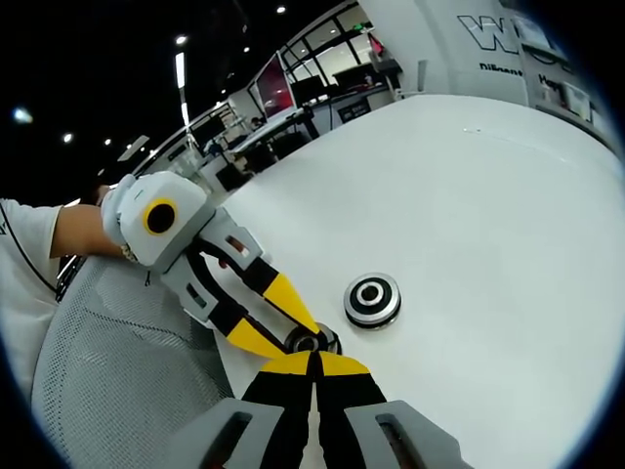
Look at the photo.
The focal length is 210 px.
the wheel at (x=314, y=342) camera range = 13 cm.
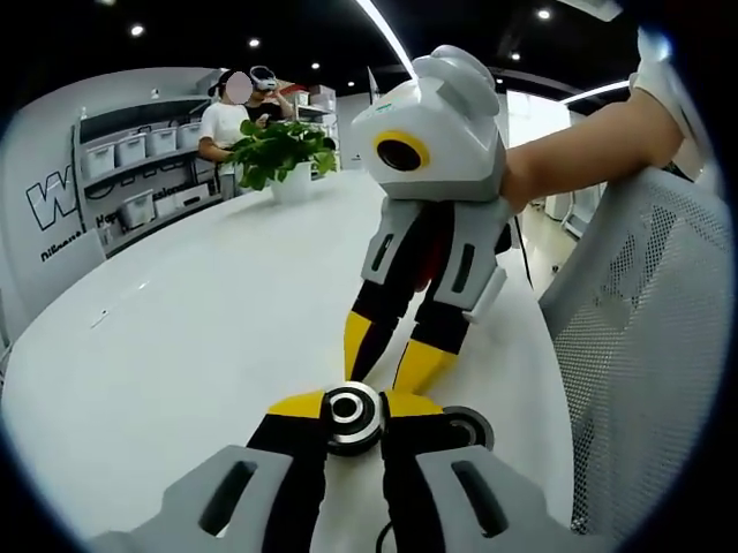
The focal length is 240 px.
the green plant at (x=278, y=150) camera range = 62 cm.
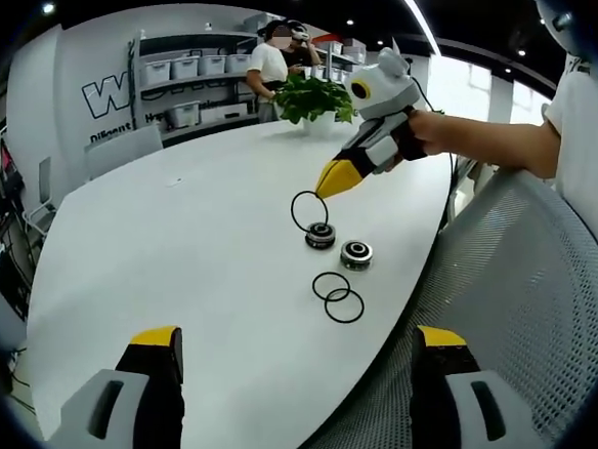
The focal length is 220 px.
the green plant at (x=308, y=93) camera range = 78 cm.
